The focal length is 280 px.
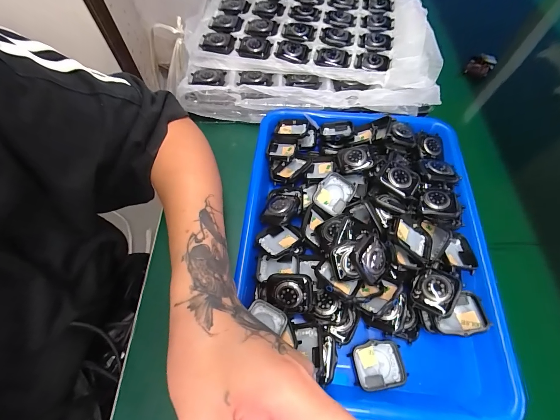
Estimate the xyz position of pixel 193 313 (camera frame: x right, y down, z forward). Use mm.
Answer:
(-52, 62, 168)

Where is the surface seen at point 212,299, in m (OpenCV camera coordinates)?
(-0.043, 0.056, 0.177)

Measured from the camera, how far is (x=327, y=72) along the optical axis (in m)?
0.377

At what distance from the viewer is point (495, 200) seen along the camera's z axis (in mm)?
893

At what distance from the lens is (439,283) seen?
0.858ft

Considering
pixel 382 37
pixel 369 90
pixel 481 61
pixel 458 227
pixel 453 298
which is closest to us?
pixel 453 298

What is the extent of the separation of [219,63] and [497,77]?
774 millimetres

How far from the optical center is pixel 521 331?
838 millimetres

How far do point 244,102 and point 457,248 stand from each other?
1.016ft

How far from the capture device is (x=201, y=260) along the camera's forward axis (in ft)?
0.640

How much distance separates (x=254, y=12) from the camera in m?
0.435

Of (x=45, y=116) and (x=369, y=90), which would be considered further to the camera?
(x=369, y=90)

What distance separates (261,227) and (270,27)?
312mm

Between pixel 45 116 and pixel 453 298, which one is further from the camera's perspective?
pixel 453 298

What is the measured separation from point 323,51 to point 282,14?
0.351 feet

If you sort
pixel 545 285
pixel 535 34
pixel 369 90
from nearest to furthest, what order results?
pixel 369 90
pixel 535 34
pixel 545 285

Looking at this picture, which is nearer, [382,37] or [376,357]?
[376,357]

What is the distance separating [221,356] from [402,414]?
0.173m

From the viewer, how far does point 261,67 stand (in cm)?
38.5

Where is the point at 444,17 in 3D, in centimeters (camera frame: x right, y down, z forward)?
(42.7, -50.1, 73.5)

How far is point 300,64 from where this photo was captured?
383 mm

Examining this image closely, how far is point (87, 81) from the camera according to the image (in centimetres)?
24.1

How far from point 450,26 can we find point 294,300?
877 mm
